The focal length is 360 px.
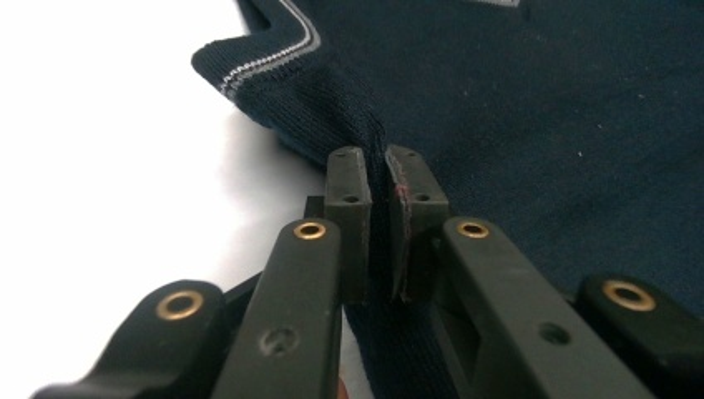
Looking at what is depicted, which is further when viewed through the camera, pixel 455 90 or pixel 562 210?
pixel 455 90

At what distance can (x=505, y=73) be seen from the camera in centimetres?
21.7

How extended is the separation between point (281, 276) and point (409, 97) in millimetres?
155

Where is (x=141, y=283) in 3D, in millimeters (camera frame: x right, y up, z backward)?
(-74, -30, -127)

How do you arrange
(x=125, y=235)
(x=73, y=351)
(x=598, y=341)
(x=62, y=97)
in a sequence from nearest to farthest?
(x=598, y=341), (x=73, y=351), (x=125, y=235), (x=62, y=97)

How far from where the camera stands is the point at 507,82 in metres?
0.213

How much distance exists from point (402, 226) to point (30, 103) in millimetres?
180

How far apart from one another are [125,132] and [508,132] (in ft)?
0.616

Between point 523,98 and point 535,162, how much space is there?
0.153 ft

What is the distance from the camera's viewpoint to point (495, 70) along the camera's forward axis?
0.716ft

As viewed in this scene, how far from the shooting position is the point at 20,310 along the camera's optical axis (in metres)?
0.115

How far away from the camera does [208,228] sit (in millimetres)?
143

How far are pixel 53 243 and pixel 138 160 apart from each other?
0.147 feet

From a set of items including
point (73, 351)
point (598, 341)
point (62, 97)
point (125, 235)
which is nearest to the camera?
point (598, 341)

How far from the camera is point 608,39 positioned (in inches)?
9.94

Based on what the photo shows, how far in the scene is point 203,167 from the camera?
159 mm

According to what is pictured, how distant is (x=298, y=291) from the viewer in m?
0.062

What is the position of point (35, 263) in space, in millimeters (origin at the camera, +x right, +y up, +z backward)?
(-109, -22, -124)

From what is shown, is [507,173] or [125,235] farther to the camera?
[507,173]

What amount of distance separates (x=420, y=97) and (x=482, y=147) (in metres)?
0.044

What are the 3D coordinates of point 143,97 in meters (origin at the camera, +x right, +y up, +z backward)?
(-0.101, 0.050, -0.175)

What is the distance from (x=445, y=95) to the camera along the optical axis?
0.659 ft

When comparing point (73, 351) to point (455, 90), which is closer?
point (73, 351)
